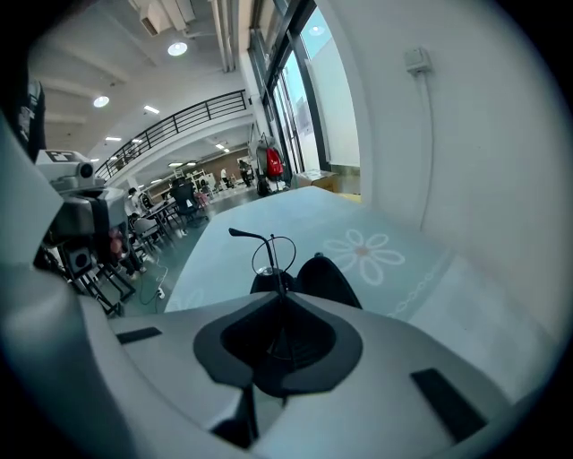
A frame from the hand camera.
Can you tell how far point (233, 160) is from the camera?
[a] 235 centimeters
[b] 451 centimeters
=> [b] 451 centimeters
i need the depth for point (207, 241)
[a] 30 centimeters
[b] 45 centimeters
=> [b] 45 centimeters
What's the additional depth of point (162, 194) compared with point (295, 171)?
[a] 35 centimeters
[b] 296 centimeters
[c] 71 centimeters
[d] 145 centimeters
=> [d] 145 centimeters
